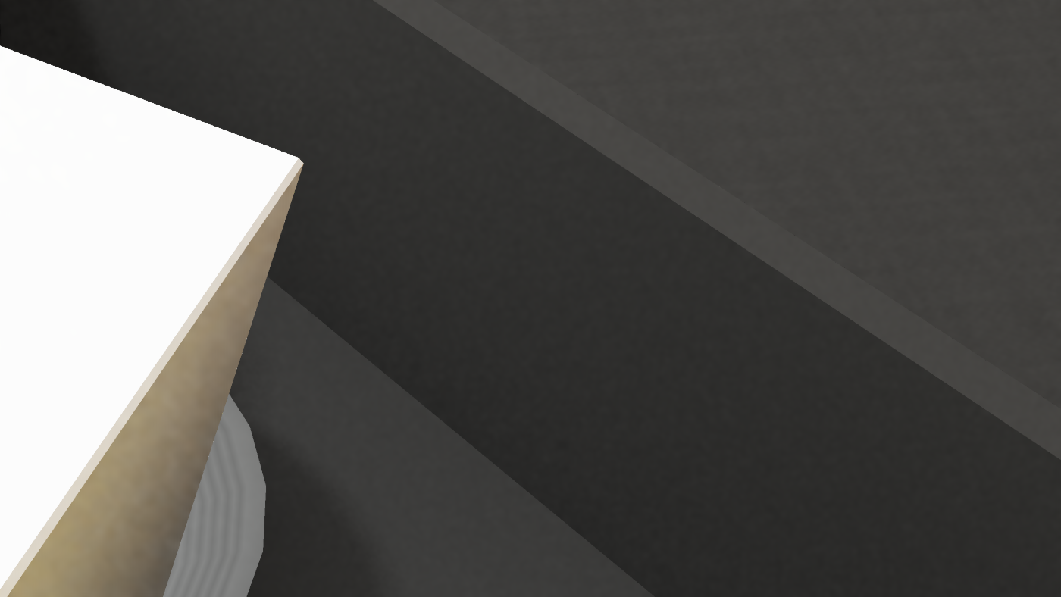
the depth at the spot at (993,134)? 25.6 inches
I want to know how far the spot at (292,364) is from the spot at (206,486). 2.7 inches
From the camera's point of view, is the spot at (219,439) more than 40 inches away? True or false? false
